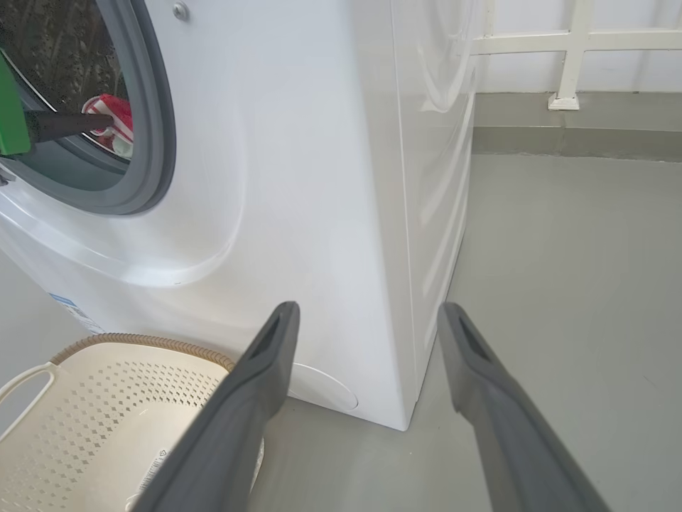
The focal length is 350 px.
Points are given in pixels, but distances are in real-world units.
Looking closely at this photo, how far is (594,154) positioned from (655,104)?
0.206m

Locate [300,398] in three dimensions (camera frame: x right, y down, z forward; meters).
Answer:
(-0.050, 0.179, 0.438)

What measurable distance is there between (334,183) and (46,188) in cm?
33.5

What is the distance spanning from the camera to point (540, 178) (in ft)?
2.376

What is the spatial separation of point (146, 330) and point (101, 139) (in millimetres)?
245

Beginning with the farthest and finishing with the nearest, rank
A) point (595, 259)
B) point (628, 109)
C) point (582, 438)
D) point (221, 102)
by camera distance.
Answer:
1. point (628, 109)
2. point (595, 259)
3. point (582, 438)
4. point (221, 102)

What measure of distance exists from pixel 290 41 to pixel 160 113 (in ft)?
0.400

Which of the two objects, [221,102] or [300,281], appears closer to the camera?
[221,102]

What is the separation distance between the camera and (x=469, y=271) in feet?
1.876

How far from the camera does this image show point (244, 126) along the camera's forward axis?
182 mm

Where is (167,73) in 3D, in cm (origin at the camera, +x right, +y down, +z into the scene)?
(-10.0, -10.5, 20.1)

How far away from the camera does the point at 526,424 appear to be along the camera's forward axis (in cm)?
6.0

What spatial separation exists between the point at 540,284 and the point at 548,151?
417 millimetres

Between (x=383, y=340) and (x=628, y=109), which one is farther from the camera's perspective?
(x=628, y=109)

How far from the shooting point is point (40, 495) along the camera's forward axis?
15.45 inches

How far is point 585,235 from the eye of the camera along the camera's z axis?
0.584m

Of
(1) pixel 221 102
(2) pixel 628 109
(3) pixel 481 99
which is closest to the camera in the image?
(1) pixel 221 102

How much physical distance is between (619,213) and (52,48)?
0.885m

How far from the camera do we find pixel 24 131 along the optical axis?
0.247 m

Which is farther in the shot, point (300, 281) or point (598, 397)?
point (598, 397)

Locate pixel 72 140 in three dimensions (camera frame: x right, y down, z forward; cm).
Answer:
(-28.0, -12.1, 36.6)

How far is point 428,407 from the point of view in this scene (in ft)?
1.374

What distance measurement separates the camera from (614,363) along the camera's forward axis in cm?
41.2
